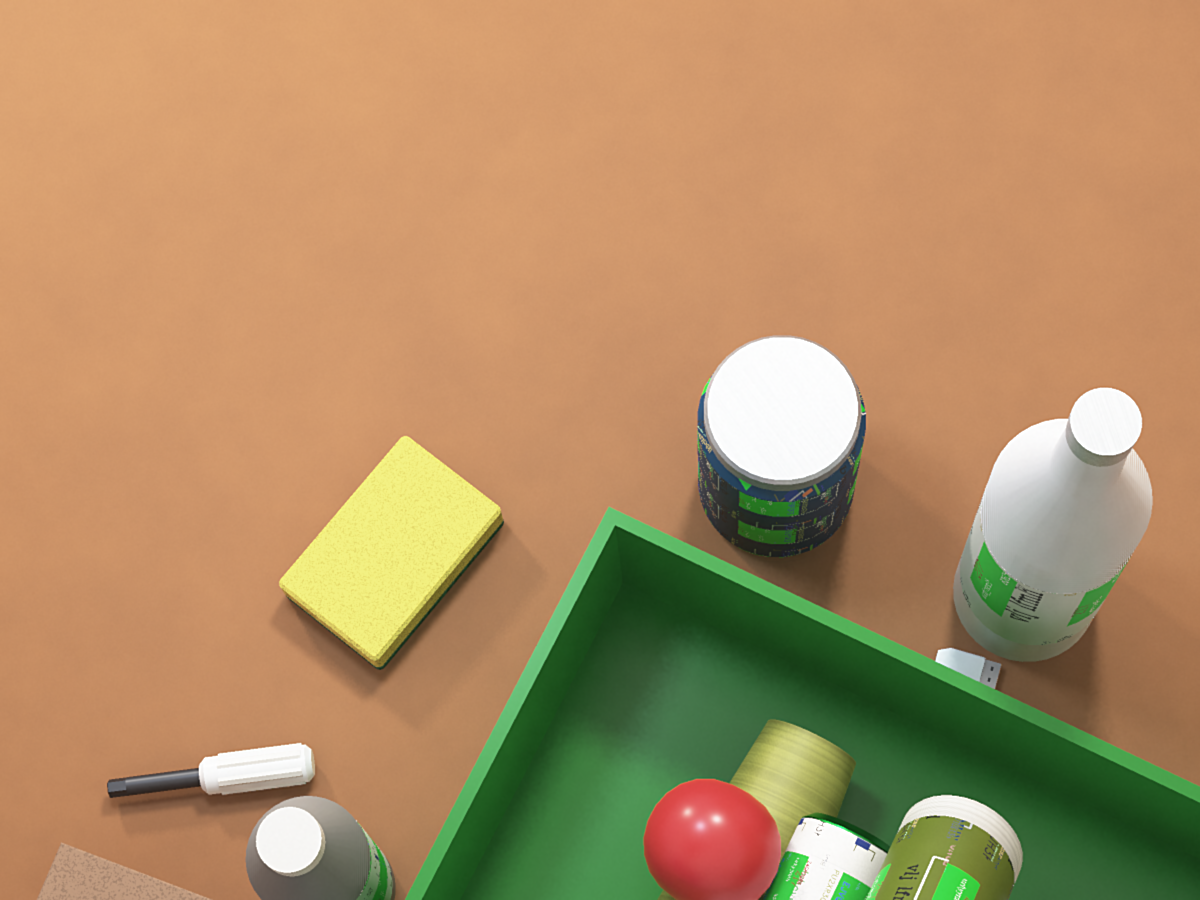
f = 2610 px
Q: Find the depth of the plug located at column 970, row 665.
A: 1.38 metres.
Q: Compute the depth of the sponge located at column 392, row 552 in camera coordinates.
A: 1.39 metres.
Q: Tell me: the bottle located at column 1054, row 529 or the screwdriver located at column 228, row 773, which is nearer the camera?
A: The bottle.
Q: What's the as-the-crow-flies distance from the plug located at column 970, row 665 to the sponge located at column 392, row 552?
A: 0.31 metres.
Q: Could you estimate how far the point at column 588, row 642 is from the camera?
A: 1.38 metres.
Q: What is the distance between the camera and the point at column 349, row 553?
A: 1.39 metres.
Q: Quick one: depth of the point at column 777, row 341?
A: 1.30 metres.
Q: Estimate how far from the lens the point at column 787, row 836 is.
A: 1.30 metres.
